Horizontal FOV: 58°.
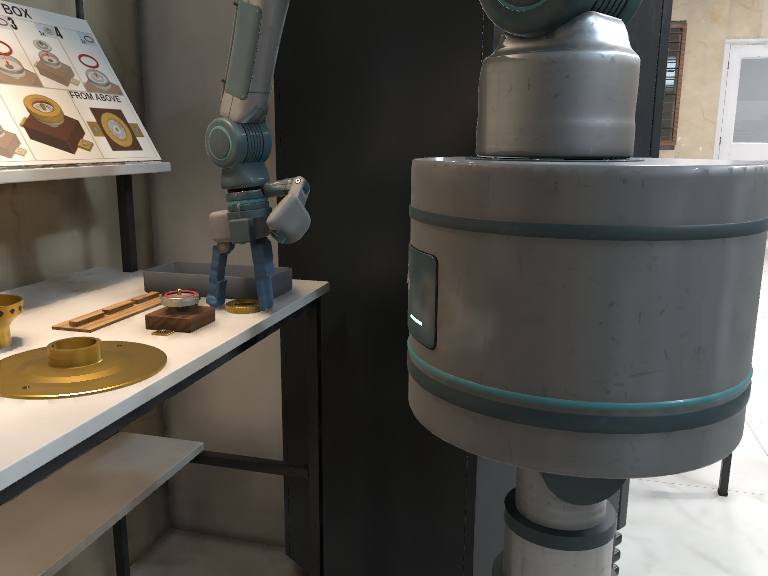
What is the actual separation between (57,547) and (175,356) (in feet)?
1.51

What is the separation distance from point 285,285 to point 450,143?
1.234 feet

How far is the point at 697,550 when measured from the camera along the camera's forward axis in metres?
1.77

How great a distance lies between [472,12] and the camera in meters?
1.02

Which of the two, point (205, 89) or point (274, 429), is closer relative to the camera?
point (205, 89)

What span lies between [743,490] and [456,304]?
6.195 feet

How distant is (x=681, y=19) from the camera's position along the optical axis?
7319 millimetres

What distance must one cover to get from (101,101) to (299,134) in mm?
376

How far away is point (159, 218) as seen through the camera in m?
1.67

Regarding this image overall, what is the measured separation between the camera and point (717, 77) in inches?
288.98

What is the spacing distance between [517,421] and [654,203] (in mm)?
210

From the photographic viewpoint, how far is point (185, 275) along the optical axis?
3.857 feet

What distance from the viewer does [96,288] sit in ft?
4.08

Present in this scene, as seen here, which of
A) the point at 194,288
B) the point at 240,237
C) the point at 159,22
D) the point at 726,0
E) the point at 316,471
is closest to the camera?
the point at 240,237

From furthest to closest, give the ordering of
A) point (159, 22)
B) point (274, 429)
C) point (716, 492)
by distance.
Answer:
point (716, 492), point (274, 429), point (159, 22)

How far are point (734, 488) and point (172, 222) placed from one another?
1.80 m

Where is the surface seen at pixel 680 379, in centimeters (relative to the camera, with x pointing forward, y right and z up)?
(56.6, 24.3, -7.5)

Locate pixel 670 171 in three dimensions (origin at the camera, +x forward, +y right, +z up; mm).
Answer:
(526, 219, 89)

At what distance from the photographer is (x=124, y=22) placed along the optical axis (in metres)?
1.54

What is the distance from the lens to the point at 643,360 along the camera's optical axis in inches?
21.88

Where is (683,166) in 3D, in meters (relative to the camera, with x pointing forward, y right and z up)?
(0.529, 0.230, 0.093)

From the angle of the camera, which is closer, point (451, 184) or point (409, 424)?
point (451, 184)

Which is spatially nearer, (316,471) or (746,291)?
(746,291)
